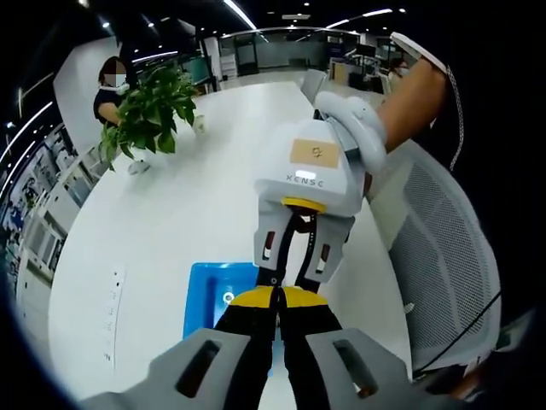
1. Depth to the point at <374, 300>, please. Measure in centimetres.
23.3 cm
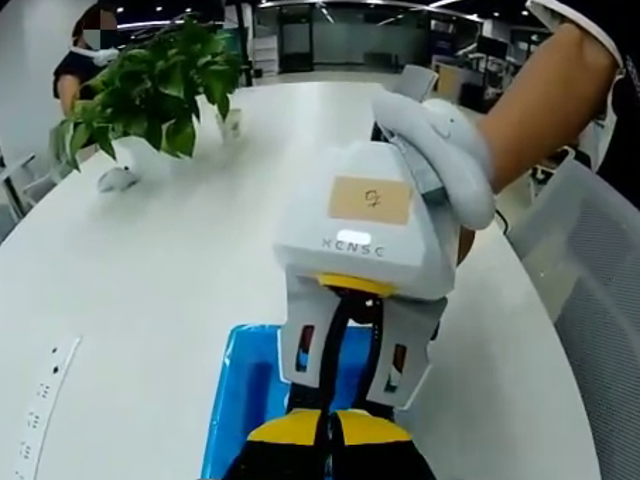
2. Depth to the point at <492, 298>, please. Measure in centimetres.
29.7 cm
